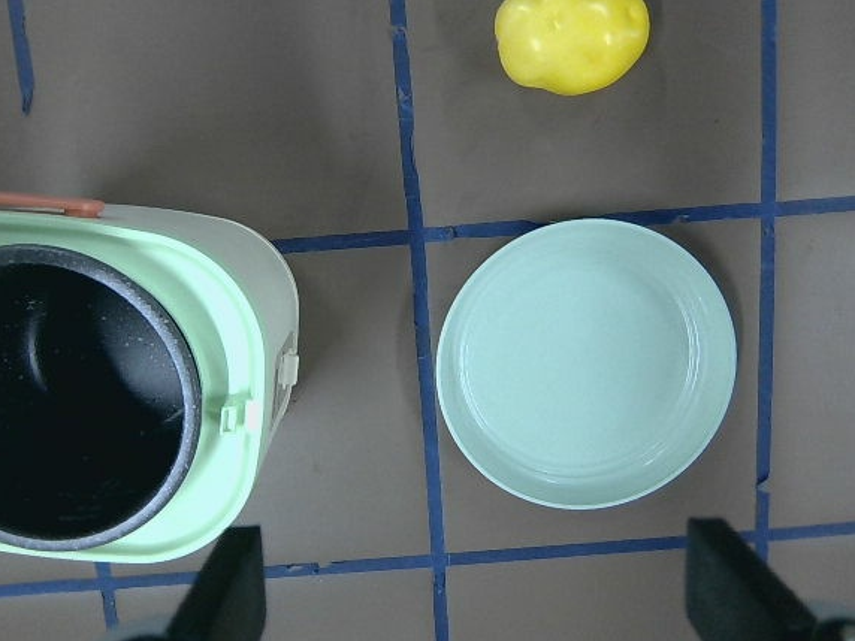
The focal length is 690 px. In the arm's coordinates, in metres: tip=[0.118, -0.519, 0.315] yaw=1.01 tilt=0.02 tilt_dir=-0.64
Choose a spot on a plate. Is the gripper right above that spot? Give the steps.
Plate: pixel (586, 360)
Where the gripper would land: (438, 316)
Error right in the picture ≈ 0.102 m
Error up in the picture ≈ -0.033 m
Picture right, in the arm's axes = (cos(yaw), sin(yaw)) = (cos(1.01), sin(1.01)) = (0.532, 0.847)
Picture up, in the arm's axes = (-sin(yaw), cos(yaw)) = (-0.847, 0.532)
Move = error right × picture right + error up × picture up = 0.102 × (0.532, 0.847) + (-0.033) × (-0.847, 0.532) = (0.082, 0.069) m
New position = tip + move = (0.118, -0.519) + (0.082, 0.069) = (0.200, -0.450) m
Distance to move = √(0.082² + 0.069²) = 0.107 m
Lined up (within 0.02 m)? 0.107 ≥ 0.02, so no
